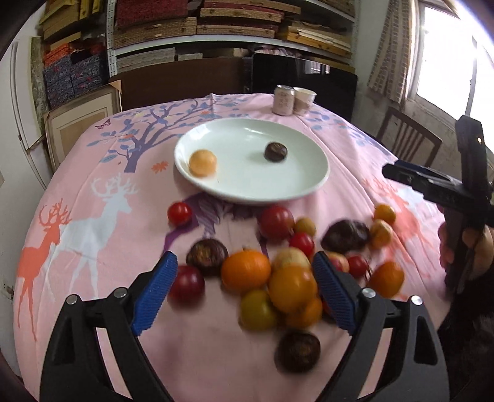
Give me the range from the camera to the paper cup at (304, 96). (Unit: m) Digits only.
0.497
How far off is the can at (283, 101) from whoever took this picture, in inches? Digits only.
19.7
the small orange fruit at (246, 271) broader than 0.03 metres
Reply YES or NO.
YES.
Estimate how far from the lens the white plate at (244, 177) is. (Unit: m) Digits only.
0.289
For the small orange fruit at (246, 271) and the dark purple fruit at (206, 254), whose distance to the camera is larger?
dark purple fruit
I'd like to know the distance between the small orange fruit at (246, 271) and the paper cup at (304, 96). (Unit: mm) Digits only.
548
